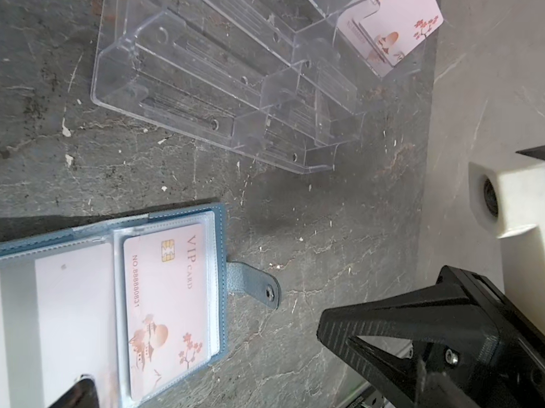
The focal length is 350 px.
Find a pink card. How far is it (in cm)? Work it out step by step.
Position in the image: (164, 255)
Opposite edges: (163, 231), (170, 382)
Apparent span = sqrt((170 - 163)^2 + (382 - 231)^2) = 151 px
Physical span ≈ 8.7 cm
Depth = focal length * physical span / apparent span = 350 * 8.7 / 151 = 20.2 cm
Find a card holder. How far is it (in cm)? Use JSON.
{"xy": [101, 301], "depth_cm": 17.4}
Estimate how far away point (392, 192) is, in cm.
52.5
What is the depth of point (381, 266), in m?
0.51
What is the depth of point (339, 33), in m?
0.23
